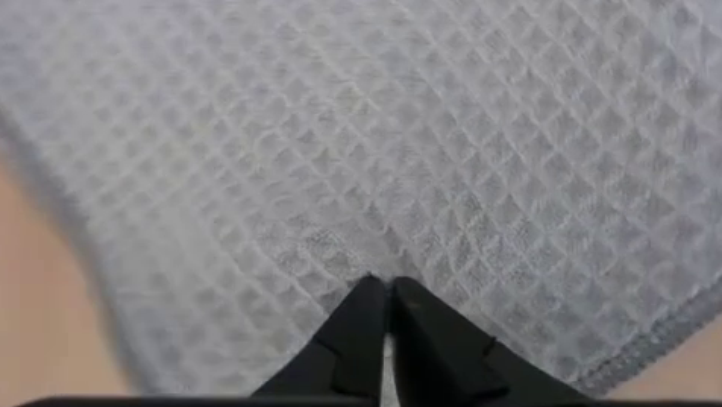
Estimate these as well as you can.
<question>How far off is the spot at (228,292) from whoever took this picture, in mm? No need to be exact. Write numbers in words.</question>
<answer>one hundred thirty-three millimetres</answer>
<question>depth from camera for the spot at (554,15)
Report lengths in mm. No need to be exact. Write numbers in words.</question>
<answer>one hundred thirty millimetres</answer>
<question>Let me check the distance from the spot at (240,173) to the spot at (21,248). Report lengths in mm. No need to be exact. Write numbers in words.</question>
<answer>seventy-eight millimetres</answer>
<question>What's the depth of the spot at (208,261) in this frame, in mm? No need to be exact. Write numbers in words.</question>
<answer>one hundred thirty-five millimetres</answer>
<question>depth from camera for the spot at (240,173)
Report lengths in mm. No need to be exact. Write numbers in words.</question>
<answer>one hundred thirty-seven millimetres</answer>
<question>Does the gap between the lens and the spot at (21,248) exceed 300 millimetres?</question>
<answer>no</answer>
